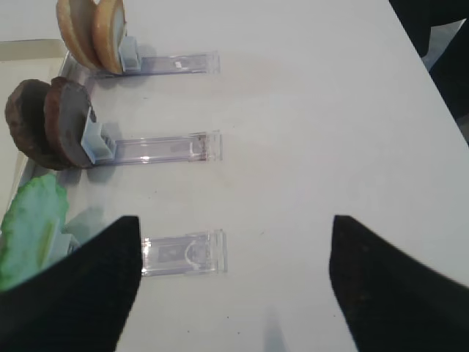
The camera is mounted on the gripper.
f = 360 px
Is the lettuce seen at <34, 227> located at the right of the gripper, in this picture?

No.

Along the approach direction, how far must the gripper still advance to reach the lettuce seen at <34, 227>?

0.114 m or so.

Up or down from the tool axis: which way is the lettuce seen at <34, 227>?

The gripper should go down.

